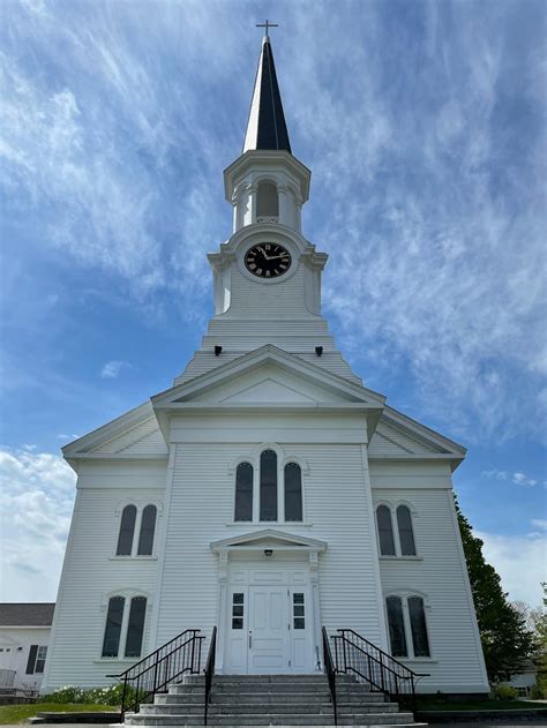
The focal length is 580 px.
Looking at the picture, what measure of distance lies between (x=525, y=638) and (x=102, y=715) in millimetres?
28944

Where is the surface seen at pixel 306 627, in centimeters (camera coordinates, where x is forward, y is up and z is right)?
(1531, -698, 87)

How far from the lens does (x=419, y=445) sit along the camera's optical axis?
21094 millimetres

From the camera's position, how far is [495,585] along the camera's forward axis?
28844 millimetres

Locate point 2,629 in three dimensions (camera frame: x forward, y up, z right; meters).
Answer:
(32.28, -14.84, -15.13)

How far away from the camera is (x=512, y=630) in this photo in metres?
31.2

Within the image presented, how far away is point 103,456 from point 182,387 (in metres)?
4.14

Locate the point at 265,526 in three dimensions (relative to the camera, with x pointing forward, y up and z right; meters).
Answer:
(16.62, -4.68, -0.22)

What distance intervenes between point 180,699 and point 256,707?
5.25 feet

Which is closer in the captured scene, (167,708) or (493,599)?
(167,708)

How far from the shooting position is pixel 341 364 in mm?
21422

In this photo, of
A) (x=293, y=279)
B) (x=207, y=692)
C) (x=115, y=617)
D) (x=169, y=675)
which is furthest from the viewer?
(x=293, y=279)

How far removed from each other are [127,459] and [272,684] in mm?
9734

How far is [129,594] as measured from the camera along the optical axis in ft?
59.1

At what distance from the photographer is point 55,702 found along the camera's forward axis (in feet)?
50.6

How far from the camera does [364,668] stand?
14727 mm

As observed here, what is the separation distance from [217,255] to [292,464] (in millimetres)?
10808

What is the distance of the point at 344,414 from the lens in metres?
18.5

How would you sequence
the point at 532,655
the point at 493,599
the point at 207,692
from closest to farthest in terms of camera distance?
the point at 207,692 → the point at 493,599 → the point at 532,655

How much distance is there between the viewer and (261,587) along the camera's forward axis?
52.0 feet

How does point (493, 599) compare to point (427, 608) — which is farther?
point (493, 599)

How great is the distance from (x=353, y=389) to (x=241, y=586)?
22.7ft

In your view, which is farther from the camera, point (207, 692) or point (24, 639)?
point (24, 639)
